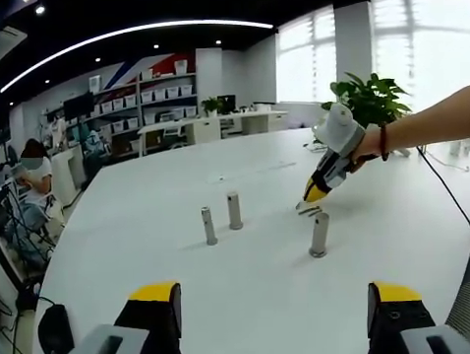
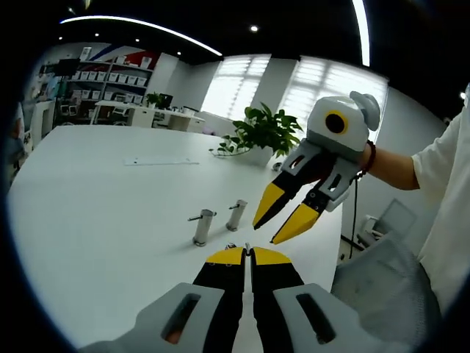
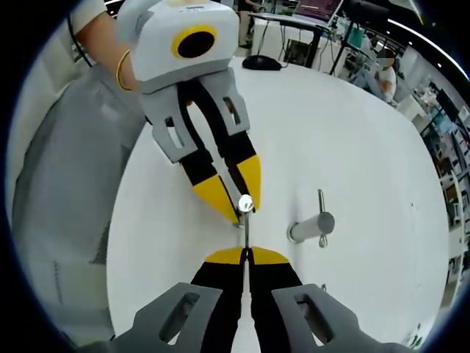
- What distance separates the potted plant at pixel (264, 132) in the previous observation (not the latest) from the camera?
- 80.9 centimeters
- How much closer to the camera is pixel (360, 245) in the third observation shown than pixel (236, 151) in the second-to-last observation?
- 75.0 centimeters
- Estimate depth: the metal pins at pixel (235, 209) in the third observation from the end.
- 34.7 centimeters
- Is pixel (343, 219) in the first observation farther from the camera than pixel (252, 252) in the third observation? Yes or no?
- yes
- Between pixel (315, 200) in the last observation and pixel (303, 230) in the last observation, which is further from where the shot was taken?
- pixel (315, 200) in the last observation
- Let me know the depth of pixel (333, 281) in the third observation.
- 14.0 centimeters
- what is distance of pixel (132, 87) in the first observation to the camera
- 455.0 centimeters
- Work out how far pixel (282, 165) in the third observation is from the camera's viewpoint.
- 21.0 centimeters
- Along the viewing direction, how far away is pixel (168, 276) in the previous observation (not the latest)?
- 15.8 centimeters
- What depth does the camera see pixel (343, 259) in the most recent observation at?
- 15.4 centimeters
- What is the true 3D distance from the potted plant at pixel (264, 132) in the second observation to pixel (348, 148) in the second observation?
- 70.0 centimeters
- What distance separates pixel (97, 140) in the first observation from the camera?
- 368.7 centimeters
